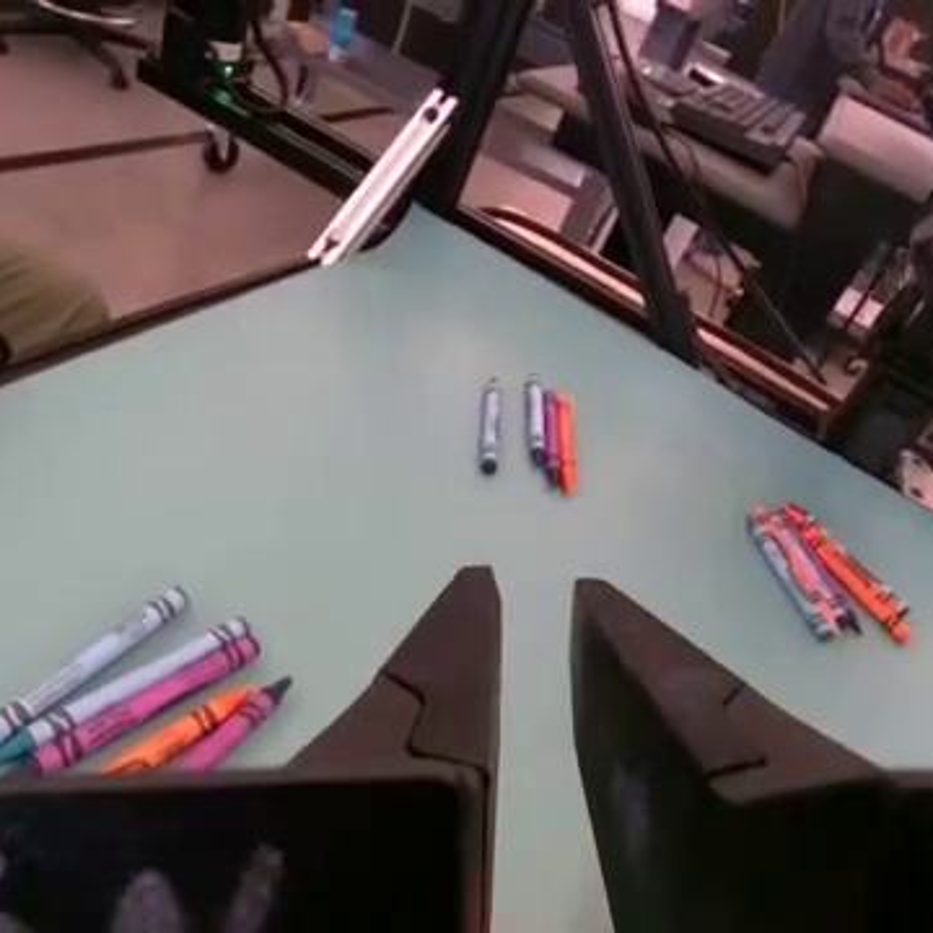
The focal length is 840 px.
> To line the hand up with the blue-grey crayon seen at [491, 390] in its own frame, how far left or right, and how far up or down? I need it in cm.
Right by 0.3 centimeters, down by 7.3 centimeters.
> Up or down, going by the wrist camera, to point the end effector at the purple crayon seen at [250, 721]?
Down.
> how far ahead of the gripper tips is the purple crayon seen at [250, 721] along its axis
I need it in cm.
Around 13.3 centimeters.
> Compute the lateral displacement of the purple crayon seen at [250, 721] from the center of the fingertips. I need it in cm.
Left by 8.2 centimeters.
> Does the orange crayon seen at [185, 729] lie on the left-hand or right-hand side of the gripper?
Left.
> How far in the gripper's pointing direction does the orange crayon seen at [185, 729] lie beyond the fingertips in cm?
Around 12.1 centimeters.
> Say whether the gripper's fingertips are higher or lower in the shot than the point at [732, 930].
Higher.
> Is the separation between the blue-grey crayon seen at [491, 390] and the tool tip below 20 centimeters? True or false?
False.
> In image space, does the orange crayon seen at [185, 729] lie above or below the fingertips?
Below.
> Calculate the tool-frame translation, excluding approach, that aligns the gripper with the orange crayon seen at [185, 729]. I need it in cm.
Left by 9.9 centimeters, down by 11.2 centimeters.
